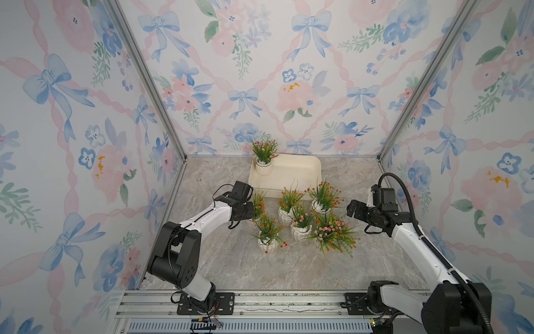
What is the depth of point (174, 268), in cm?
45.1
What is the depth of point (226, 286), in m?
0.800
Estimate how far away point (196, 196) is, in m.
1.060
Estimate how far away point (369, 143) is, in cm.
121.2
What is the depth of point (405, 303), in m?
0.548
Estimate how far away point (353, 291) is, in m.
0.795
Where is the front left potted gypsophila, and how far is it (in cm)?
(268, 241), 78.3 cm
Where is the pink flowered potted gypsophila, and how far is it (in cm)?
(264, 148), 104.2 cm
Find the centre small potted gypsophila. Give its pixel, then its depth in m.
(301, 225), 0.857 m
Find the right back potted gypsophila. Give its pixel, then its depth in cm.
(323, 195), 92.7 cm
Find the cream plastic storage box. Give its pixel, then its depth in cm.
(298, 172), 114.9 cm
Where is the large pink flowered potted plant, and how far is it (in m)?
(332, 232), 0.790 m
